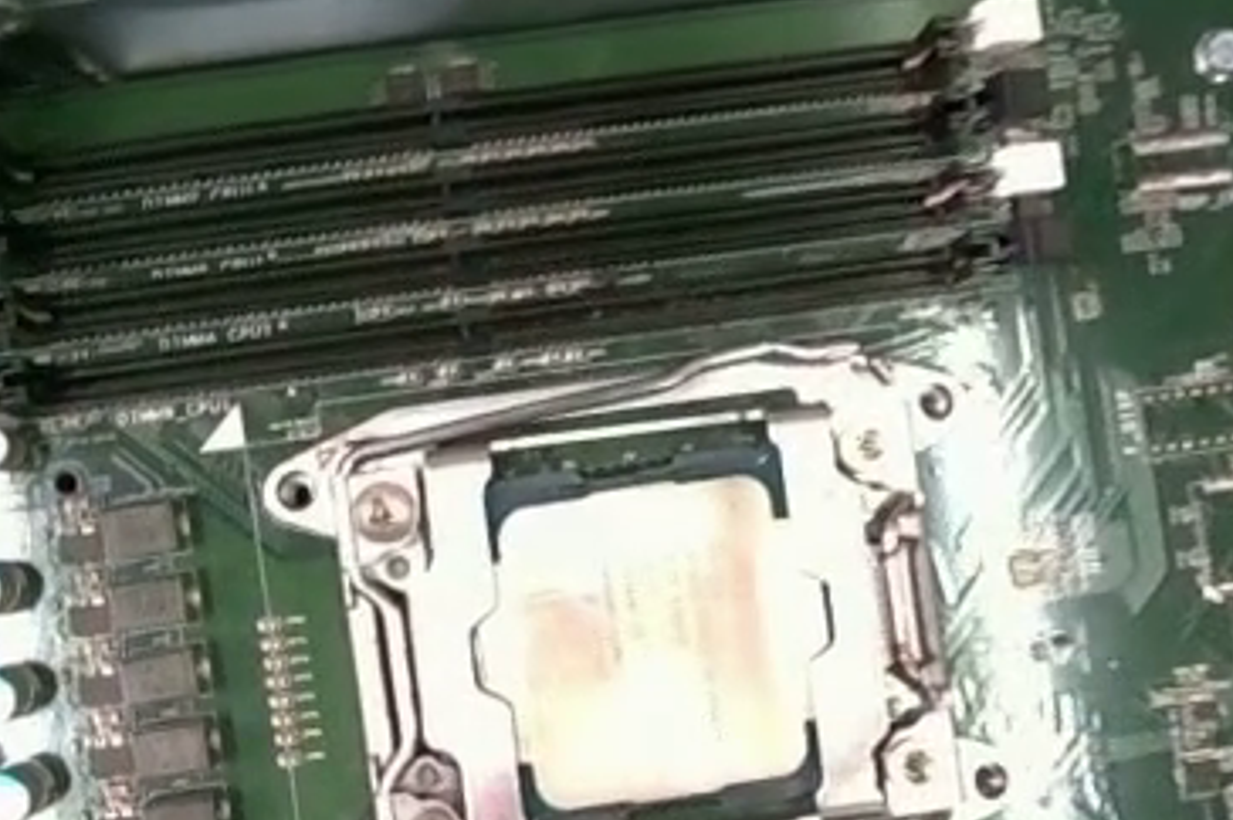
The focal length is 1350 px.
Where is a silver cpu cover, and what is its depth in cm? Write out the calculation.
Pixel: (608, 648)
Edge pixels: (362, 677), (932, 598)
Apparent size = √((932 − 362)² + (677 − 598)²) = 575 px
Real size ≈ 8.2 cm
Distance = focal length × real size / apparent size = 1350 × 8.2 / 575 = 19.3 cm
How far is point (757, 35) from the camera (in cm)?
19.7
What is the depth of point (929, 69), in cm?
19.4
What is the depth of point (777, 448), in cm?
19.1
